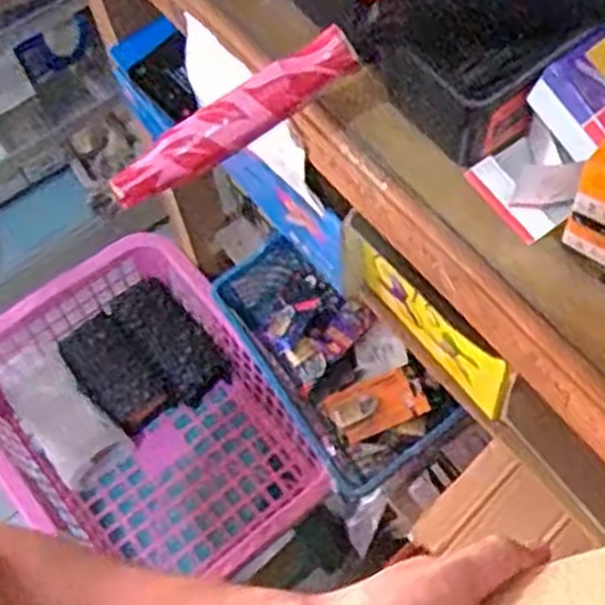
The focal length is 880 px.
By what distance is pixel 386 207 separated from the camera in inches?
17.49

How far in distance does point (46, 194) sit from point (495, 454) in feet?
3.81

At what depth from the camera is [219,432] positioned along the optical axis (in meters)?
1.13

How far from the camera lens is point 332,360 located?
37.08 inches

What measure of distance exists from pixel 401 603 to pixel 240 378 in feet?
2.65

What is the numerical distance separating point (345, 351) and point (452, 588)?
0.60m

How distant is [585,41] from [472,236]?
108 mm

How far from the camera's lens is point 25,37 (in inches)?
52.03

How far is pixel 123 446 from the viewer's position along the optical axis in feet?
3.60

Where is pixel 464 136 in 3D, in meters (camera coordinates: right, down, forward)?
(0.079, -0.081, 0.417)

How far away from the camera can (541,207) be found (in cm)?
41.4

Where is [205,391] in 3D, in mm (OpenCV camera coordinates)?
(-121, 112, 1139)

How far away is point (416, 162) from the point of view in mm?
446

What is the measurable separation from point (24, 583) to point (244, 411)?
2.472 feet

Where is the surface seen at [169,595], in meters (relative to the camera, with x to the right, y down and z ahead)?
(-0.053, 0.117, 0.364)

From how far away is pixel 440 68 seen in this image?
0.41 metres

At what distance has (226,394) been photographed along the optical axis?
113.5 cm
